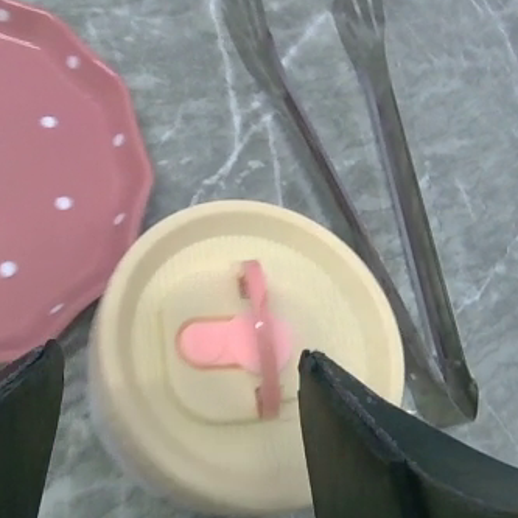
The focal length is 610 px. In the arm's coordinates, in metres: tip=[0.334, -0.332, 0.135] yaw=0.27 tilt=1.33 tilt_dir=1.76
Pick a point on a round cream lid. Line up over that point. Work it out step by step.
Round cream lid: pixel (182, 339)
Going straight down, the gripper lands at: (133, 411)
Error right in the image: about 0.015 m
Error up in the image: about 0.025 m
Image right, in the arm's axes = (cos(yaw), sin(yaw)) = (cos(0.27), sin(0.27)) = (0.964, 0.267)
Image up, in the arm's axes = (-sin(yaw), cos(yaw)) = (-0.267, 0.964)
Move = error right * image right + error up * image up = 0.015 * (0.964, 0.267) + 0.025 * (-0.267, 0.964) = (0.008, 0.028) m
Target = tip + move = (0.334, -0.332) + (0.008, 0.028) = (0.342, -0.304) m
Length of the move = sqrt(0.008^2 + 0.028^2) = 0.029 m
Lined up to begin with (within 0.02 m)? 0.029 >= 0.02, so no
